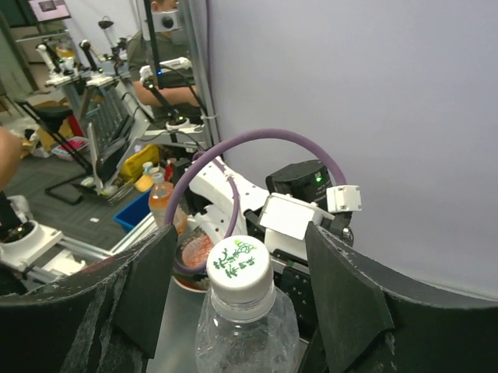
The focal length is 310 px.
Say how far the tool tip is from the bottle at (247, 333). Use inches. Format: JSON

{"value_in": 2.1}

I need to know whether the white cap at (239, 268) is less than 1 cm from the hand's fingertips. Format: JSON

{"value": false}

